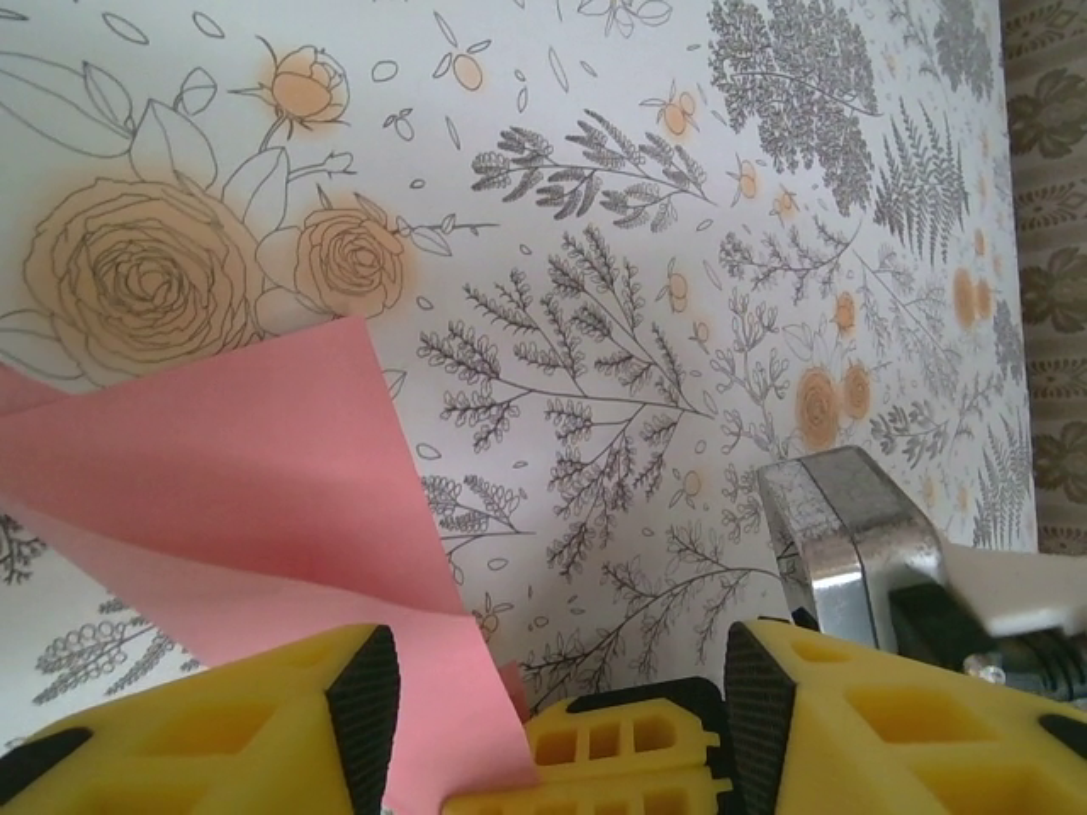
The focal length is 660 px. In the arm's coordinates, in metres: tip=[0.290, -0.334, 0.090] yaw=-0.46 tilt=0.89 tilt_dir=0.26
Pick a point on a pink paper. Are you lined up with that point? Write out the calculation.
Pink paper: at (250, 474)
Where the gripper would land if it went straight down: (346, 588)
Offset right in the image ≈ -0.020 m
Offset up in the image ≈ 0.026 m
Image right, in the arm's axes = (cos(yaw), sin(yaw)) = (cos(-0.46), sin(-0.46)) = (0.896, -0.444)
Image up, in the arm's axes = (-sin(yaw), cos(yaw)) = (0.444, 0.896)
Move = offset right × image right + offset up × image up = -0.020 × (0.896, -0.444) + 0.026 × (0.444, 0.896) = (-0.006, 0.032) m
Target = tip + move = (0.290, -0.334) + (-0.006, 0.032) = (0.284, -0.302) m
Distance to move = √((-0.006)² + 0.032²) = 0.033 m
Lined up (within 0.02 m)? 0.033 ≥ 0.02, so no
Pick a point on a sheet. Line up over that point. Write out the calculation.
Sheet: at (658, 247)
Where the gripper would land if it went straight down: (346, 588)
Offset right in the image ≈ 0.111 m
Offset up in the image ≈ 0.100 m
Image right, in the arm's axes = (cos(yaw), sin(yaw)) = (cos(-0.46), sin(-0.46)) = (0.896, -0.444)
Image up, in the arm's axes = (-sin(yaw), cos(yaw)) = (0.444, 0.896)
Move = offset right × image right + offset up × image up = 0.111 × (0.896, -0.444) + 0.100 × (0.444, 0.896) = (0.144, 0.040) m
Target = tip + move = (0.290, -0.334) + (0.144, 0.040) = (0.434, -0.294) m
Distance to move = √(0.144² + 0.040²) = 0.149 m
Lined up before the move (within 0.02 m)? 0.149 ≥ 0.02, so no
